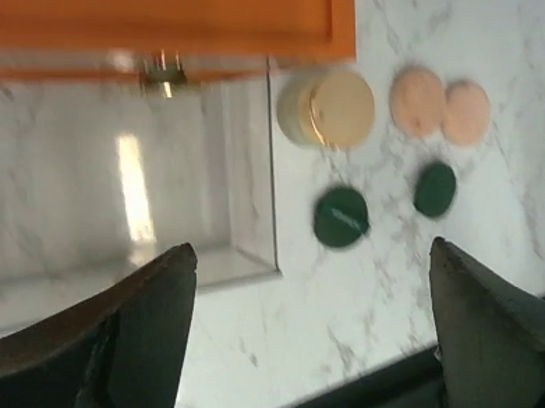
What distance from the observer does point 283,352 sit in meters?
0.428

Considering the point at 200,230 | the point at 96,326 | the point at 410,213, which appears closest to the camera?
the point at 96,326

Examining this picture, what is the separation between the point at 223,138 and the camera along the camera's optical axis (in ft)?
1.256

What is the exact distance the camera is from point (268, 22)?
0.229 metres

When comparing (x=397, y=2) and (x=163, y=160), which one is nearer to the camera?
(x=163, y=160)

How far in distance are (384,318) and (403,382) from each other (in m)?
0.071

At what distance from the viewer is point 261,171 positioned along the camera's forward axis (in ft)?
1.312

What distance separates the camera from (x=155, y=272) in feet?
0.410

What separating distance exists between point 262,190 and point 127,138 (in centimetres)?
10.3

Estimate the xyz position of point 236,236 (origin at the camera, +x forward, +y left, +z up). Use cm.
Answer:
(39.7, 2.5, -2.3)

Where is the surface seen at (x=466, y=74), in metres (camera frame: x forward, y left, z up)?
(0.491, -0.179, 0.120)

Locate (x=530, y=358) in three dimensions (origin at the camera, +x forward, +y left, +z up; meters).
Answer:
(0.078, -0.038, -0.023)

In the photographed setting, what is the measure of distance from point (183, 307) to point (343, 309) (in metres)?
0.332

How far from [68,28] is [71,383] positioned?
15.0 cm

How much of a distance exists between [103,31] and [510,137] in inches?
17.60

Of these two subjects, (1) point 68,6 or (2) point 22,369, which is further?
(1) point 68,6

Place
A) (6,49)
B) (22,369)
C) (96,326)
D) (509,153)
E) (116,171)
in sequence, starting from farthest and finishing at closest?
(509,153) > (116,171) > (6,49) > (96,326) > (22,369)

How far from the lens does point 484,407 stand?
99 mm

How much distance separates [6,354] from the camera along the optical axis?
80 mm

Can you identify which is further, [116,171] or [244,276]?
[244,276]

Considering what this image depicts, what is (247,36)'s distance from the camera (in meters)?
0.225

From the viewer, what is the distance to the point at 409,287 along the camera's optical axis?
48.5 cm

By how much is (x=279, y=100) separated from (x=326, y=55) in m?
0.160
